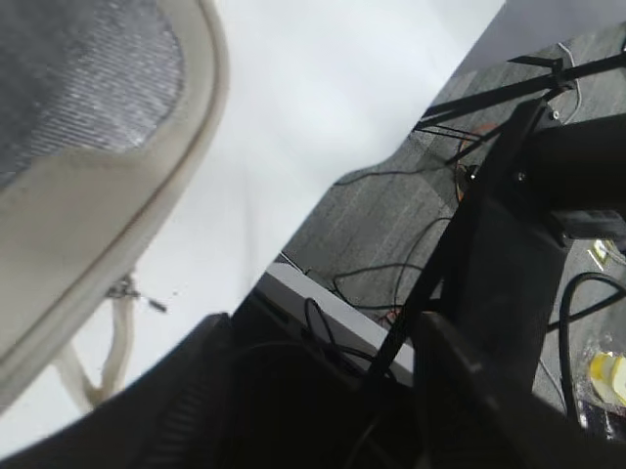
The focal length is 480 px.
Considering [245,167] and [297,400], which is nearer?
[245,167]

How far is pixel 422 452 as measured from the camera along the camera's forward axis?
0.42 m

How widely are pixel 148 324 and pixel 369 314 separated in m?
1.21

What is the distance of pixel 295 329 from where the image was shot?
2.118ft

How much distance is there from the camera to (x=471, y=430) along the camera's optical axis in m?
0.08

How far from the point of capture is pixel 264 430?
474 millimetres

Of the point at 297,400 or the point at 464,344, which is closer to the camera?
the point at 464,344

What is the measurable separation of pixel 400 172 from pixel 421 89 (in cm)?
115.3

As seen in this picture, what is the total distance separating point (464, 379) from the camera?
0.09 m

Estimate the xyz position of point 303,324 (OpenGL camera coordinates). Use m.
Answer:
(-0.013, -0.147, -0.665)

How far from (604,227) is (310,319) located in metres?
0.41

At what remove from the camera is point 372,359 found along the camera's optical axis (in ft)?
1.90

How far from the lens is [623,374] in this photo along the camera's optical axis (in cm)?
176.5

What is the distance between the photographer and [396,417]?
46.4 cm

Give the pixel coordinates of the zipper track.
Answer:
[148,209]

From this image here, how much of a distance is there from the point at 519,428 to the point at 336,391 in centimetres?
47.2

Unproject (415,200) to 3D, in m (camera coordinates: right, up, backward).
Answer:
(0.328, 0.057, -1.542)

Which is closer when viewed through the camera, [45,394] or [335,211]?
[45,394]
